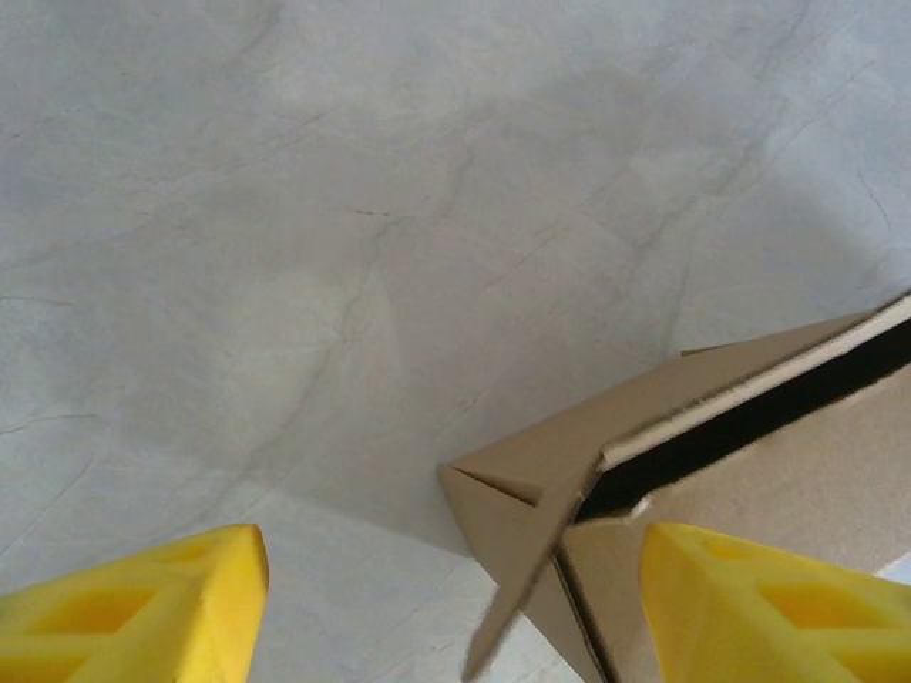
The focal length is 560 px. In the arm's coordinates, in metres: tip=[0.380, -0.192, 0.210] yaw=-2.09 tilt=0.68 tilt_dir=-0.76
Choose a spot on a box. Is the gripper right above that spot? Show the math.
Box: at (770, 440)
Going straight down, the gripper lands at: (377, 491)
Gap right in the image ≈ 0.089 m
Gap up in the image ≈ 0.019 m
Image right, in the arm's axes = (cos(yaw), sin(yaw)) = (cos(-2.09), sin(-2.09)) = (-0.496, -0.868)
Image up, in the arm's axes = (-sin(yaw), cos(yaw)) = (0.868, -0.496)
Move = gap right * image right + gap up * image up = 0.089 * (-0.496, -0.868) + 0.019 * (0.868, -0.496) = (-0.028, -0.087) m
Target = tip + move = (0.380, -0.192) + (-0.028, -0.087) = (0.352, -0.279) m
Distance to move = sqrt((-0.028)^2 + (-0.087)^2) = 0.091 m
Lined up (within 0.02 m)? 0.091 >= 0.02, so no
